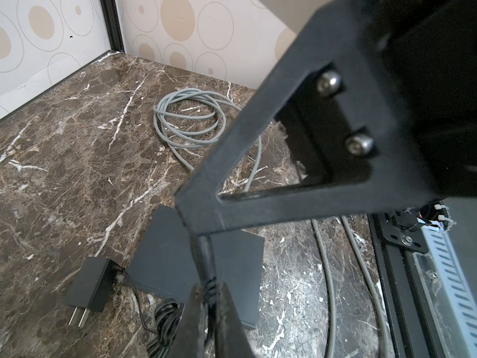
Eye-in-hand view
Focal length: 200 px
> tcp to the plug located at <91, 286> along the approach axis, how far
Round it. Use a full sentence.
Depth-wise, along the approach, the plug located at <91, 286> lies in front of the fingers by 9 cm.
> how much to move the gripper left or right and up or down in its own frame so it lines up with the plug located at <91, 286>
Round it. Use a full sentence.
Aligning the claw with the plug located at <91, 286> in the gripper frame takes 13 cm to the left and 11 cm down.
